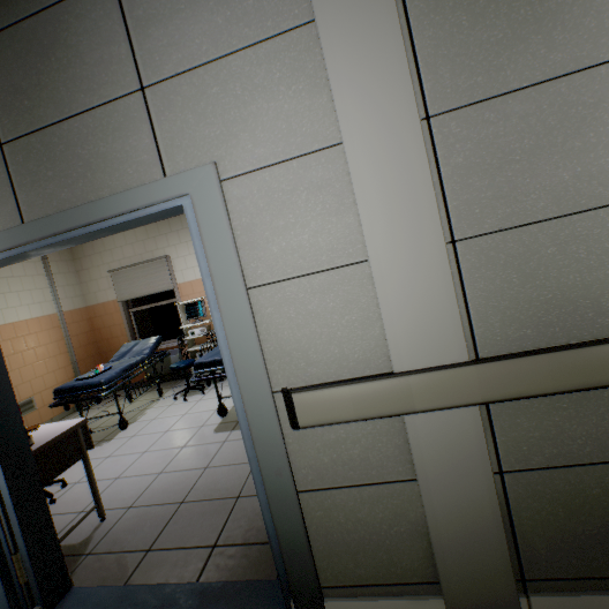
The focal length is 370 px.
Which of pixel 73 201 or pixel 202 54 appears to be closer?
pixel 202 54

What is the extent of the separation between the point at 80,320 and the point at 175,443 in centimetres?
442

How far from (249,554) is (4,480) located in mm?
1500

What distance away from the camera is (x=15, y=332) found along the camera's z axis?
18.8 feet

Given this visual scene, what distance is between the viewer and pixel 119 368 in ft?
16.9

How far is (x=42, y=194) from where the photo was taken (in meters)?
1.72

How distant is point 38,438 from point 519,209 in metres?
3.37

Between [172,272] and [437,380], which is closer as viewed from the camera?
[437,380]

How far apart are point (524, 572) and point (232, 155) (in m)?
2.17

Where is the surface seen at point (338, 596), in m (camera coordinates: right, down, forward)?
(0.15, 1.38, 1.80)

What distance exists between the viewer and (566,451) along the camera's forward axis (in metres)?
1.56

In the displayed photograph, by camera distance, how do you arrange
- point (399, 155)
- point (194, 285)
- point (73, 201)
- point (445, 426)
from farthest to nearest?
point (194, 285) > point (73, 201) > point (445, 426) > point (399, 155)

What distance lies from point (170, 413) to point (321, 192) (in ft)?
15.6

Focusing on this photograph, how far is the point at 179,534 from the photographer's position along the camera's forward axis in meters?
2.62

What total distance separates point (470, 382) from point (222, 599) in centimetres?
175

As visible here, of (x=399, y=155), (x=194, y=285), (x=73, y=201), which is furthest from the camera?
(x=194, y=285)

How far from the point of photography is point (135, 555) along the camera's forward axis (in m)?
2.50

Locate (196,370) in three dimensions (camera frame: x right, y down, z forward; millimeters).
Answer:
(-1311, 790, 4365)

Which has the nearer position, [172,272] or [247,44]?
[247,44]

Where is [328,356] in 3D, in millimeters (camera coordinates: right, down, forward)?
(96, 228, 1637)

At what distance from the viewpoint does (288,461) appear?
5.61 ft

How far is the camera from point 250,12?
57.9 inches

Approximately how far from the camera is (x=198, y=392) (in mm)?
6043
